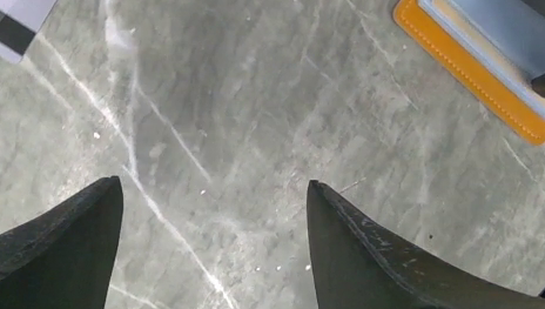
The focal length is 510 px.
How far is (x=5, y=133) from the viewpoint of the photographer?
0.228 m

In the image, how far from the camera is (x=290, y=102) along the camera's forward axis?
0.246 m

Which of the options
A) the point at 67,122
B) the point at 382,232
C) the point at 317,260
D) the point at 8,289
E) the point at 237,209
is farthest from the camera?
the point at 237,209

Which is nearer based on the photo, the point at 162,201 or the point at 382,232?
the point at 382,232

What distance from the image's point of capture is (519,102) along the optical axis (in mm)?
259

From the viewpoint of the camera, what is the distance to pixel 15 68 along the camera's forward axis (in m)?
0.222

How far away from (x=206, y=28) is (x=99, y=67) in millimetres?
53

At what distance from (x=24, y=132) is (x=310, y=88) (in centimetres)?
13.8

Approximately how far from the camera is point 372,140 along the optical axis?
0.258 m

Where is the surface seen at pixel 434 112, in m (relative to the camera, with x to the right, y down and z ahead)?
(0.080, -0.021, 0.259)

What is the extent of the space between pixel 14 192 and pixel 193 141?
0.089 metres

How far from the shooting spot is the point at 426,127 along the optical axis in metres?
0.261

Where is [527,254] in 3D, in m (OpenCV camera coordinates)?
(0.138, 0.054, 0.288)

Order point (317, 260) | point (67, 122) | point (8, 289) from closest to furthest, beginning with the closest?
point (8, 289), point (317, 260), point (67, 122)

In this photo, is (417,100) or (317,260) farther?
(417,100)

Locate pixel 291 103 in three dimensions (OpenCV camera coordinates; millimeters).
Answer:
(9, -25, 247)

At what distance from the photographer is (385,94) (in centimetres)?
25.3

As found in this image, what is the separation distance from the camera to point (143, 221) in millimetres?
249

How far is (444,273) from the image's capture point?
8.6cm

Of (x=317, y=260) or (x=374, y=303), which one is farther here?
(x=317, y=260)

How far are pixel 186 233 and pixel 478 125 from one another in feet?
0.517

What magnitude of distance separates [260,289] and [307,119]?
9.2 cm

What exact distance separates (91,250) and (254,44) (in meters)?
0.147
